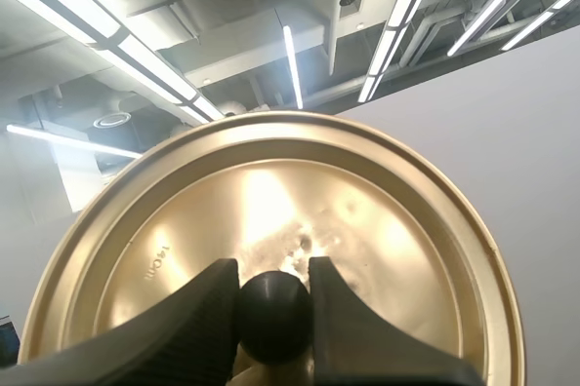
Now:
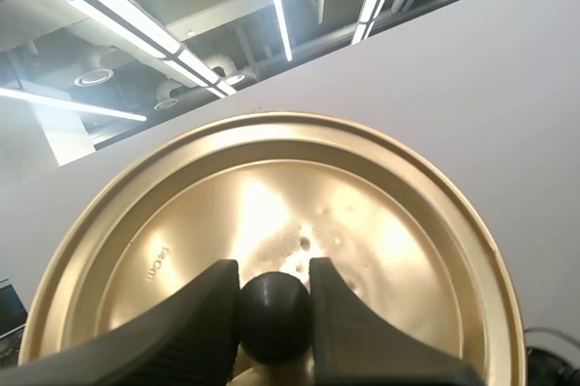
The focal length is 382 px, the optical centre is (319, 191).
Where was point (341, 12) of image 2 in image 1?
[351, 65]
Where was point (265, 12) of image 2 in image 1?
[278, 63]
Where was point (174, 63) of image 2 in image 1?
[189, 109]
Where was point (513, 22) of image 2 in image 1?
[517, 88]
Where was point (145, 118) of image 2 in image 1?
hidden
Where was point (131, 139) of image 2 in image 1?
hidden
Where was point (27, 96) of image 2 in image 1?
[47, 136]
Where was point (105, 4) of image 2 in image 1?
[130, 54]
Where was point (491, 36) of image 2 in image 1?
[496, 100]
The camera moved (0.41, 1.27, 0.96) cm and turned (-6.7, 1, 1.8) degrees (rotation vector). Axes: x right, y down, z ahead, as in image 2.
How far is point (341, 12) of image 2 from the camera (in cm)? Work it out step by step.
Same point in image 1: (351, 65)
Lens distortion: small
With the camera's turn undone = (351, 65) rotated by (6.7, -1, -1.8) degrees = (341, 13)
Shift in y = 13 − 12 = 1 px, too small to triangulate
Depth ≈ 411.9 cm
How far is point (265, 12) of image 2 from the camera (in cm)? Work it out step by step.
Same point in image 1: (278, 63)
Lens distortion: small
With the camera's turn undone = (278, 63) rotated by (6.7, -1, -1.8) degrees = (264, 12)
Shift in x = 264 − 265 = -1 px, too small to triangulate
Depth ≈ 367.1 cm
